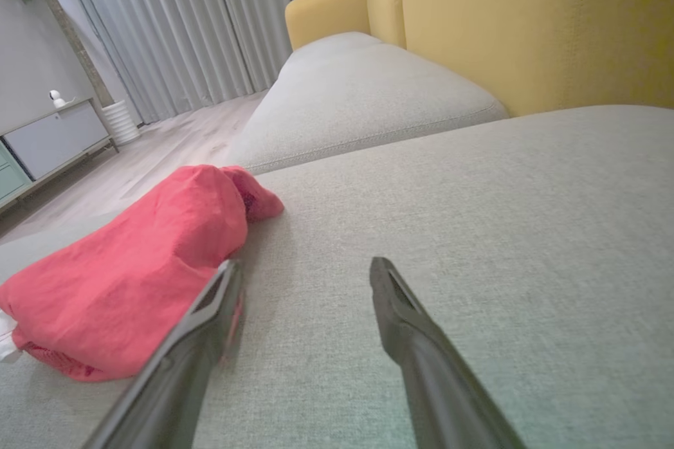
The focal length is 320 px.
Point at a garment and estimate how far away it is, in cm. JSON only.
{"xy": [146, 269], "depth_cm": 17.8}
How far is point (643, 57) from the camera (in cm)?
39.8
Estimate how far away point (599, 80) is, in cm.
42.4
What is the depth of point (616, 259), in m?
0.172
